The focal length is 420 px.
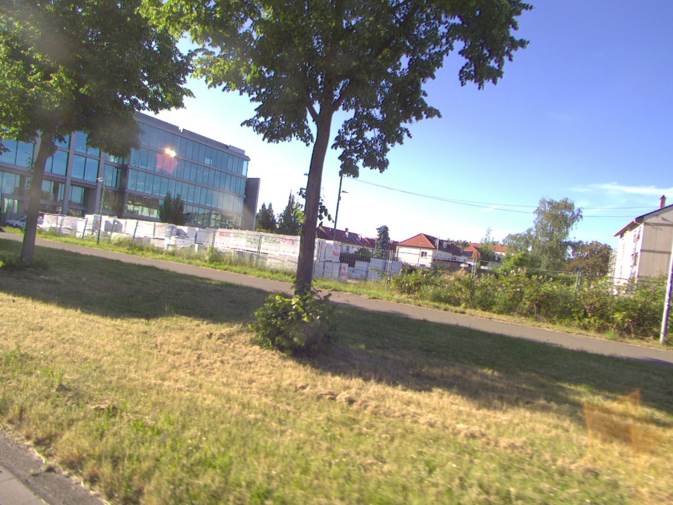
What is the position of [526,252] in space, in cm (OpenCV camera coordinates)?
(2285, 1, 5046)

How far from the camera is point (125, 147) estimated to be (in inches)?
571

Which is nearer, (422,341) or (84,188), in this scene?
(422,341)

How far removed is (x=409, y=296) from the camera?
1684cm

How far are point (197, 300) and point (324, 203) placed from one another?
18.8 feet

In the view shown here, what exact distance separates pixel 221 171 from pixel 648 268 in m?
63.7

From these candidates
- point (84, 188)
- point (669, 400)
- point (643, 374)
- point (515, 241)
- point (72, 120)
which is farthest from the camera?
point (84, 188)

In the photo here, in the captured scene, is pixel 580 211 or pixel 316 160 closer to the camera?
pixel 316 160

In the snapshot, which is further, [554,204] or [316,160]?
[554,204]

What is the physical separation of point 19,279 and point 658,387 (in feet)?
47.4

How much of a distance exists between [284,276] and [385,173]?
1232 centimetres

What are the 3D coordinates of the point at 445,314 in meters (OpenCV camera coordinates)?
(3.69, 2.04, 14.12)

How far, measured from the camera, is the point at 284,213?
41486 millimetres

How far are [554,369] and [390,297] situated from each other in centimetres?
891

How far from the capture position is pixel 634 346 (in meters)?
12.0

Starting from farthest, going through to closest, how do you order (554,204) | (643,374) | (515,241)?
(515,241)
(554,204)
(643,374)

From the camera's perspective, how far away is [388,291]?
17755 millimetres

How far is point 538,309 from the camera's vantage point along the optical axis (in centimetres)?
1524

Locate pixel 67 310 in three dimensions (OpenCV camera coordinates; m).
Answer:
(-5.06, 1.05, 7.68)

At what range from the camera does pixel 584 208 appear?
1988 inches

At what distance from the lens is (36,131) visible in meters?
12.9

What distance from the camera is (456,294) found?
15958 millimetres

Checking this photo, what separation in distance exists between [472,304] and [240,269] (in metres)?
11.4
